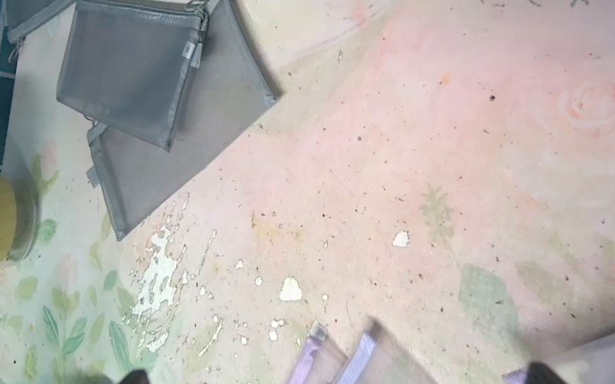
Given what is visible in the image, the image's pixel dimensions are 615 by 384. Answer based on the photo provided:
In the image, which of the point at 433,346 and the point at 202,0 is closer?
the point at 433,346

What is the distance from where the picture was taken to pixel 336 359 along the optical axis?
0.317 meters

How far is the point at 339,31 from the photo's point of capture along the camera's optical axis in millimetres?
320

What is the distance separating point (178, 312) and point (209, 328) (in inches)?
1.50

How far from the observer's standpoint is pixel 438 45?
0.280 m

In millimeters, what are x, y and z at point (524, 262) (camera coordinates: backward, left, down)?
(-257, -131, 38)

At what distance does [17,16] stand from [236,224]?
0.460m

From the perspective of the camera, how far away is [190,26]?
0.400 m

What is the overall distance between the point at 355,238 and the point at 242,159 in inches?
4.83

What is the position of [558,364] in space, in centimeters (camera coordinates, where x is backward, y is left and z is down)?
(-23.5, -13.6, 8.5)

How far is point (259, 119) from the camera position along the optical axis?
1.189ft

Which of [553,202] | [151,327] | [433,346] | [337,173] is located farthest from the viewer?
[151,327]

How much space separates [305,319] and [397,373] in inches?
3.07

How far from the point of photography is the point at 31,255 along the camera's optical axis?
55.0cm

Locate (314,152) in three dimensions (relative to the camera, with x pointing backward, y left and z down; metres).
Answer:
(-0.334, -0.006, -0.030)

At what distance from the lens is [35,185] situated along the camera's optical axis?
1.799ft

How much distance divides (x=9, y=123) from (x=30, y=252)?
17.3cm

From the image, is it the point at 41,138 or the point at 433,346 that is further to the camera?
the point at 41,138

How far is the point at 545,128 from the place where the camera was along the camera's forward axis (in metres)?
0.248

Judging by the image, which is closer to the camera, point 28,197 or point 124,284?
point 124,284

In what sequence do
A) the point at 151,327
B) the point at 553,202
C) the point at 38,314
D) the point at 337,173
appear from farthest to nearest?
1. the point at 38,314
2. the point at 151,327
3. the point at 337,173
4. the point at 553,202

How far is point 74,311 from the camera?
0.498 m

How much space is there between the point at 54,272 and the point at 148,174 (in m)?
0.190
